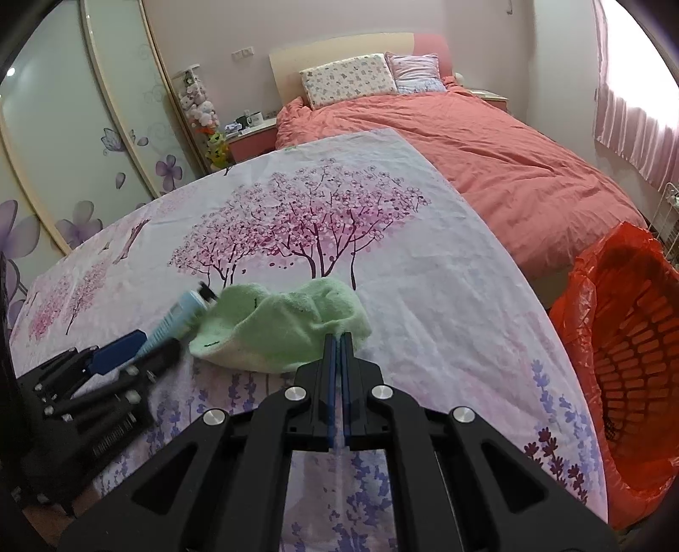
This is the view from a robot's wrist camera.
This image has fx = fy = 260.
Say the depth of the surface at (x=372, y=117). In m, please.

1.2 meters

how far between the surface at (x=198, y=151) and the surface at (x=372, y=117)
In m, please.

1.6 meters

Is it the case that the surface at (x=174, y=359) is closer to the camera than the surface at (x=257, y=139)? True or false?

True

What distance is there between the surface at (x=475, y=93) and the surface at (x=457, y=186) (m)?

1.7 meters

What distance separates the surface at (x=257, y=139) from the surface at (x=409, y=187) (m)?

1.8 meters

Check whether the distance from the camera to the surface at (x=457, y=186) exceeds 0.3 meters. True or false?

True

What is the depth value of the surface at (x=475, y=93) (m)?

1.6 meters

